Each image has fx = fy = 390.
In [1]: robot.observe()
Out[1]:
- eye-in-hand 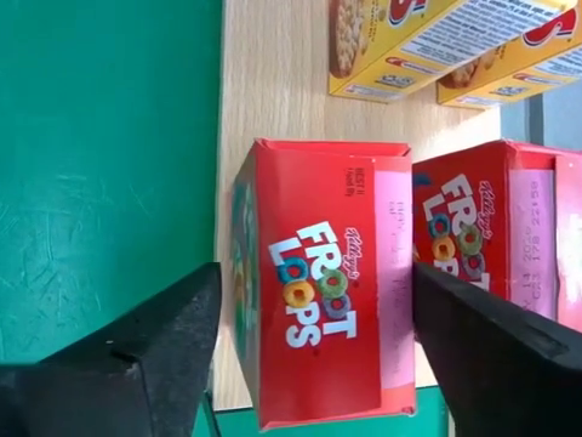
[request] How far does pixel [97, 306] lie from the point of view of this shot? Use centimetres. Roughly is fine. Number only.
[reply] 22
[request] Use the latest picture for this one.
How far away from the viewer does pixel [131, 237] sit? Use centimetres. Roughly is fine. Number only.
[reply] 23
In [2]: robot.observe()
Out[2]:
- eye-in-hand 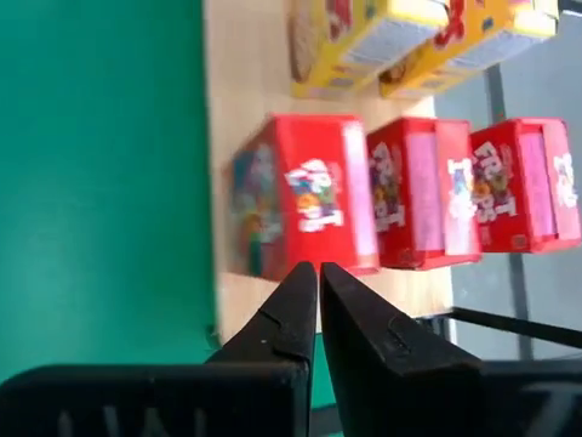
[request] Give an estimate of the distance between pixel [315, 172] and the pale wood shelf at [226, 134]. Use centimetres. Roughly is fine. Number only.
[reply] 13
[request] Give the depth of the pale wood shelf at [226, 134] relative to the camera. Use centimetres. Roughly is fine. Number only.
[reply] 27
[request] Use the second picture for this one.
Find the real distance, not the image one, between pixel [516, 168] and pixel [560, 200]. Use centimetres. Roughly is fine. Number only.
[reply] 3
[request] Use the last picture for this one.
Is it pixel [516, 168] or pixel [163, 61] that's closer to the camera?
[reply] pixel [516, 168]
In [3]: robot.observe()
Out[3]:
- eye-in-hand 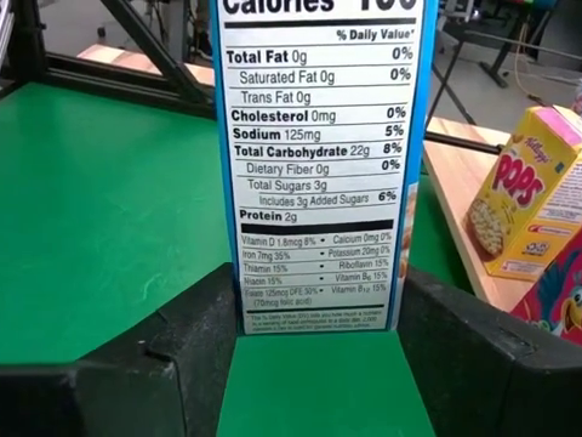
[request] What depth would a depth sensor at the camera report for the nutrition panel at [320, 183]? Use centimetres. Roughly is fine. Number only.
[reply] 9
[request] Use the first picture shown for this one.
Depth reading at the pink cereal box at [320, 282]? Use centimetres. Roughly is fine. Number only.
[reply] 9
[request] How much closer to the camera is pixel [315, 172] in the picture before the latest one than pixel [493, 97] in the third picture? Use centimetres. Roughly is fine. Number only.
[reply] 316
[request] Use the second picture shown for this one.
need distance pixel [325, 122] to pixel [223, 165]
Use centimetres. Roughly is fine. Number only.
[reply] 12
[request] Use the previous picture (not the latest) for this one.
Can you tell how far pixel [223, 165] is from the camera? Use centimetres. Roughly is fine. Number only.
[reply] 27
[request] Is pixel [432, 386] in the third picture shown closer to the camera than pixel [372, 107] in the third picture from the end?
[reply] Yep
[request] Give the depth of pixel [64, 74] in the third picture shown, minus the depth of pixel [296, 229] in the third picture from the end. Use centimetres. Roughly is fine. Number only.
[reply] 43
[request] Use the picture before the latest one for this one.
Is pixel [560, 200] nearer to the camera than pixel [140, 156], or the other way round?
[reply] pixel [560, 200]
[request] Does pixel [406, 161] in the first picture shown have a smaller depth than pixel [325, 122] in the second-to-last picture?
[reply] Yep
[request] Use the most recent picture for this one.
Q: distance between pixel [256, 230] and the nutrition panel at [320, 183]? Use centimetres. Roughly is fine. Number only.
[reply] 2
